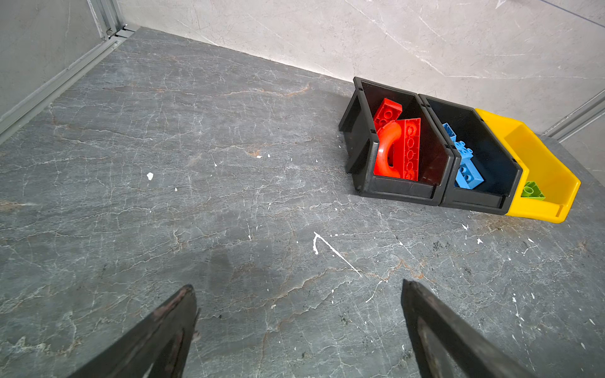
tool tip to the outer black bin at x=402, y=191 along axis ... 18.2 cm.
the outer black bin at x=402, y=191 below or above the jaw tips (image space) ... Above.
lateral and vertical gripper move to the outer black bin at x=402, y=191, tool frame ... 13.6 cm right / 5.2 cm down.
